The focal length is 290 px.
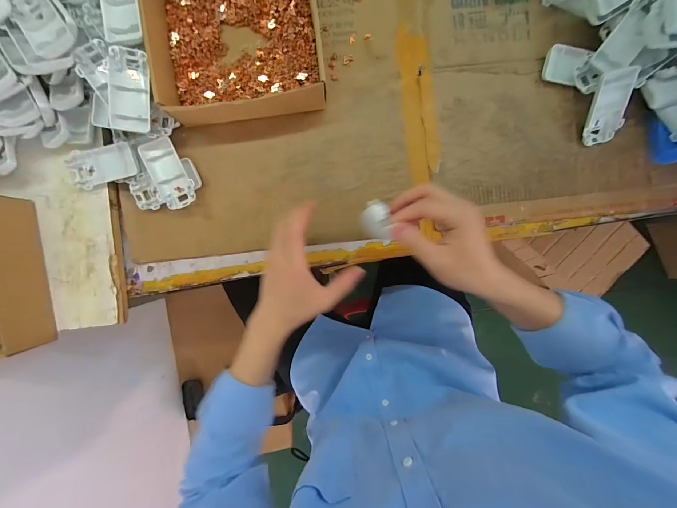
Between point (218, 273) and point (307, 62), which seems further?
point (218, 273)

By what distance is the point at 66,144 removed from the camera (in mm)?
398

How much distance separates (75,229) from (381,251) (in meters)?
0.442

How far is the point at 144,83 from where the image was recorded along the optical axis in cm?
36.6

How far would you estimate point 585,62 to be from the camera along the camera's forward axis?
15.30 inches

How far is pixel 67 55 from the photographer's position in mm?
343

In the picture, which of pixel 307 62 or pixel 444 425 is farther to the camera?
pixel 307 62

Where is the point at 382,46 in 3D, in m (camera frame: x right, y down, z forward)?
(0.063, -0.298, 0.417)

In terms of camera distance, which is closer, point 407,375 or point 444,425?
point 444,425

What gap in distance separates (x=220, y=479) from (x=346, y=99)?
511mm

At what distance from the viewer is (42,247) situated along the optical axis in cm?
41.3

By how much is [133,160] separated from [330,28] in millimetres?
335

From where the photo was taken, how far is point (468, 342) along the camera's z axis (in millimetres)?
537

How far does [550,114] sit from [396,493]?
20.38 inches

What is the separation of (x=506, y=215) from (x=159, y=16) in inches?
21.40

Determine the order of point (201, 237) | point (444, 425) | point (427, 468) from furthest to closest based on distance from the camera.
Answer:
point (201, 237) → point (444, 425) → point (427, 468)

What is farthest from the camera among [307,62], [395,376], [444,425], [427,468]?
[395,376]

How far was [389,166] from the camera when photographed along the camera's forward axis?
0.419 m

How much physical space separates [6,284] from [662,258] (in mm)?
1924

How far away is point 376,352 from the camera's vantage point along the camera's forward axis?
494 mm

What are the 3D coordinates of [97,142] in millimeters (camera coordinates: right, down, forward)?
(-336, -156, 407)

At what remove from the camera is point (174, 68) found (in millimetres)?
398

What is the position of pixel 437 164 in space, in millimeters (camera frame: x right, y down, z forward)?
(144, -130, 422)
